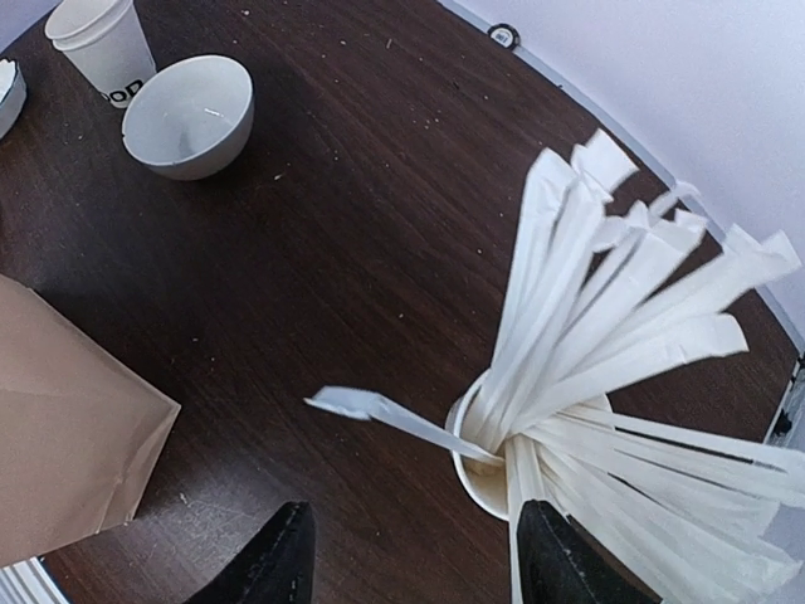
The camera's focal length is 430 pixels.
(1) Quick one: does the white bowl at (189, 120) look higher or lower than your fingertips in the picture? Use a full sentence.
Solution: The white bowl at (189, 120) is higher in the picture.
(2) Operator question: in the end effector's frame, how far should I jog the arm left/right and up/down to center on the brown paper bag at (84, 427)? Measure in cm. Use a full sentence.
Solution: To center the brown paper bag at (84, 427) on the tool axis, the gripper moves 17.8 centimeters to the left and 4.8 centimeters down.
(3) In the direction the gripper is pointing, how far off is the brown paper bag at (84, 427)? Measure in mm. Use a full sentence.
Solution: Moving straight along its axis, the tool tip reaches the level of the brown paper bag at (84, 427) after 73 millimeters.
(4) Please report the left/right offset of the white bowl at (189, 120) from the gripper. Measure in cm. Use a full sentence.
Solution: Taken left-right from the claw, the white bowl at (189, 120) is located 20.6 centimeters to the left.
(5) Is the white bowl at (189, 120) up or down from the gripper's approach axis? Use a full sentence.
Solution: For pointing at the white bowl at (189, 120), the required vertical shift in the end effector's frame is up.
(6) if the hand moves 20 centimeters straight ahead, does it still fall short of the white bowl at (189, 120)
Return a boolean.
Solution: True
